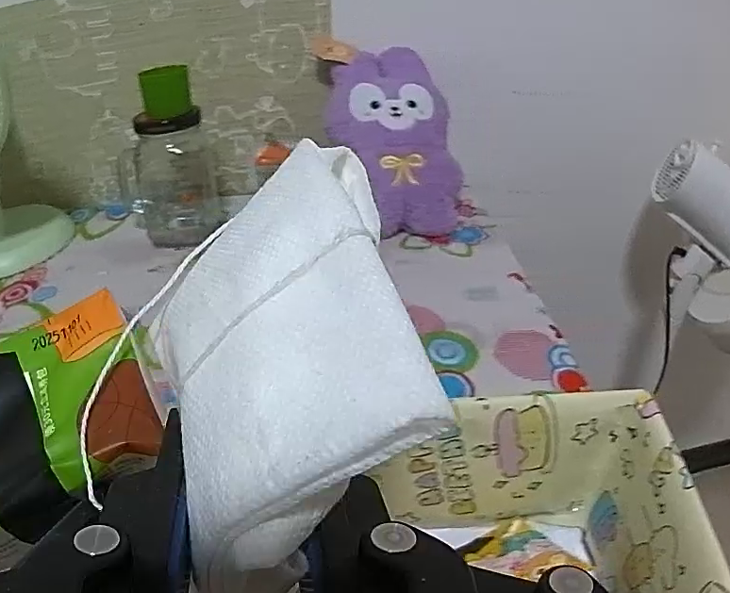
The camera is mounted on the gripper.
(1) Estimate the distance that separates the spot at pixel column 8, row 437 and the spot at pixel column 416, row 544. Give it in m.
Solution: Approximately 0.09 m
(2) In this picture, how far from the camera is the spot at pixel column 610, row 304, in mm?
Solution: Approximately 884 mm
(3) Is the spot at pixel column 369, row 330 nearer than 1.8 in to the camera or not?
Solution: No
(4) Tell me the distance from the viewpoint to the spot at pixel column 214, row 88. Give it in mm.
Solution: Approximately 648 mm
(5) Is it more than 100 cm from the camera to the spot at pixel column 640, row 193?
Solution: No
